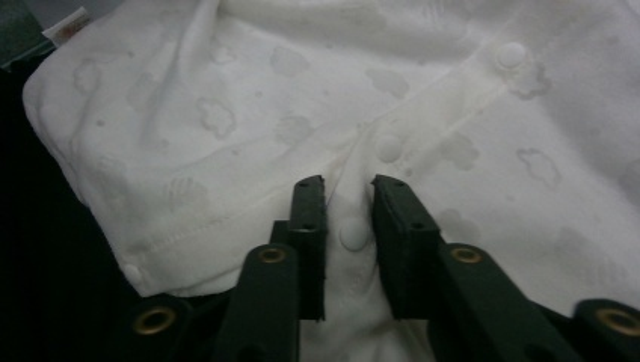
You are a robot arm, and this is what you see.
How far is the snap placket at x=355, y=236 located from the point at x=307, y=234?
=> 23 mm
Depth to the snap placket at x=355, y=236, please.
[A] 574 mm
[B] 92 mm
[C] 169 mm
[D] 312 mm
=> B
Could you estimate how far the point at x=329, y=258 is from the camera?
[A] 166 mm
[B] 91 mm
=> B
